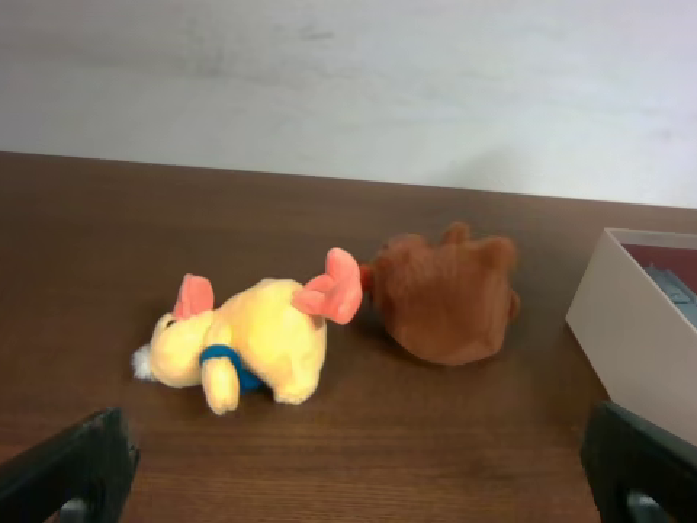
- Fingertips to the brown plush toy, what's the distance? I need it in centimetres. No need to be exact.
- The brown plush toy lies roughly 24 centimetres from the fingertips.
